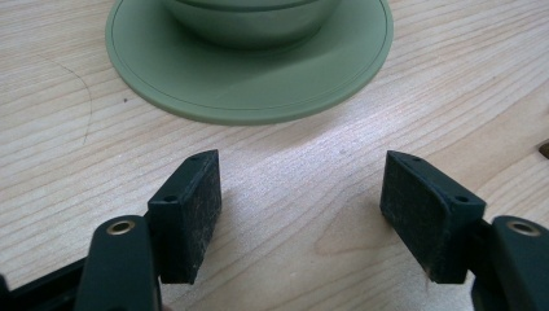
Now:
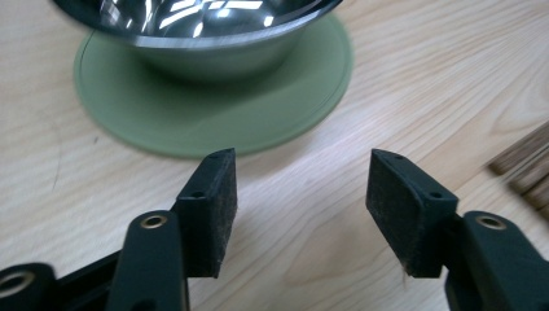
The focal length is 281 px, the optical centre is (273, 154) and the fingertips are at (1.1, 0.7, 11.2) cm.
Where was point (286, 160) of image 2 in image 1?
[319, 129]
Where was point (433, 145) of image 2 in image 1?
[477, 123]
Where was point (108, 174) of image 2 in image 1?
[137, 133]
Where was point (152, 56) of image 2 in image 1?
[183, 12]
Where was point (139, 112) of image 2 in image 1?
[168, 73]
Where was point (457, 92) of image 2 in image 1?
[507, 69]
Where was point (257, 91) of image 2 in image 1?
[291, 57]
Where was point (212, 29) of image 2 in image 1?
out of view
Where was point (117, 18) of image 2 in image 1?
out of view
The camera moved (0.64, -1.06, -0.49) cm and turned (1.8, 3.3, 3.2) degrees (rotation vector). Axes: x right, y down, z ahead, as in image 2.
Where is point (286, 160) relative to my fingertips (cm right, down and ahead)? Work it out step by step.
In image 1: (319, 129)
Lens distortion: small
Corrected for the turn = (319, 129) rotated by (-1.8, -3.3, -3.2) degrees = (301, 136)
Parallax in y = 136 − 160 = -24 px
Pixels from centre = 136 − 154 = -18 px
Depth = (focal length × move down − pixels from centre × move ahead) ÷ parallax = (281 × (-1.06) − (-18) × (-0.49)) ÷ (-24) = (-297.86 − 8.82) ÷ (-24) = -306.68 ÷ (-24) = 12.8 cm
Right of the camera = (x − centre x) × depth ÷ focal length = (286 − 273) × 12.8 ÷ 281 = 0.6 cm
Down from the camera = (y − centre y) × depth ÷ focal length = (160 − 154) × 12.8 ÷ 281 = 0.3 cm
Offset = (right, down, depth) − fingertips = (0.6, 0.3, 12.8) − (1.1, 0.7, 11.2) = (-0.5, -0.4, 1.6) cm
Between the fingers? no
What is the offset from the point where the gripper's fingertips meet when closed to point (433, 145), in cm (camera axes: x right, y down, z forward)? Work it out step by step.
In image 1: (477, 123)
Lens distortion: small
Corrected for the turn = (477, 123) rotated by (-1.8, -3.3, -3.2) degrees = (451, 123)
Parallax in y = 123 − 145 = -22 px
Pixels from centre = 123 − 154 = -31 px
Depth = (focal length × move down − pixels from centre × move ahead) ÷ parallax = (281 × (-1.06) − (-31) × (-0.49)) ÷ (-22) = (-297.86 − 15.19) ÷ (-22) = -313.05 ÷ (-22) = 14.2 cm
Right of the camera = (x − centre x) × depth ÷ focal length = (433 − 273) × 14.2 ÷ 281 = 8.1 cm
Down from the camera = (y − centre y) × depth ÷ focal length = (145 − 154) × 14.2 ÷ 281 = -0.5 cm
Offset = (right, down, depth) − fingertips = (8.1, -0.5, 14.2) − (1.1, 0.7, 11.2) = (7.0, -1.2, 3.0) cm
Between the fingers? no
